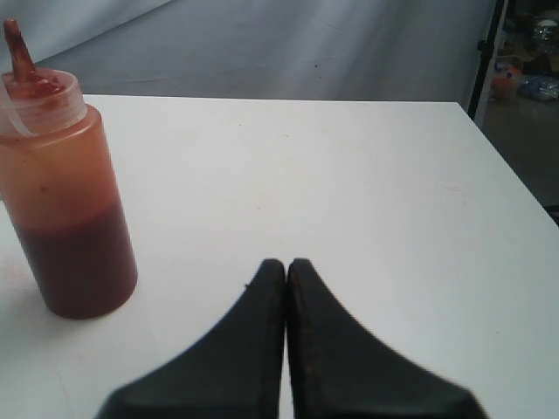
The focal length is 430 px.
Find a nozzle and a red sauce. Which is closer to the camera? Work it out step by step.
Nozzle: at (13, 39), depth ≈ 24.4 cm
Red sauce: at (79, 262), depth ≈ 31.1 cm
Depths: 24.4 < 31.1
Closer: nozzle
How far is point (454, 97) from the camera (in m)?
1.443
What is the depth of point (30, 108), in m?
0.241
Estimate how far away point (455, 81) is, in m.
1.420
